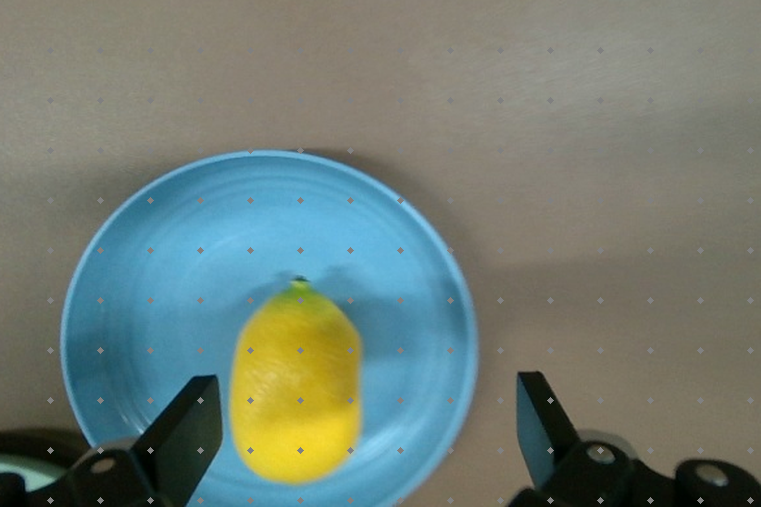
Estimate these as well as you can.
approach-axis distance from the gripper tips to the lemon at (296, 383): 4.2 cm
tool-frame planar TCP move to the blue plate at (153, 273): Left: 11.2 cm / up: 1.2 cm
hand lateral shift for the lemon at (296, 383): Left: 3.3 cm
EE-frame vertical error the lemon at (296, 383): Down: 2.3 cm
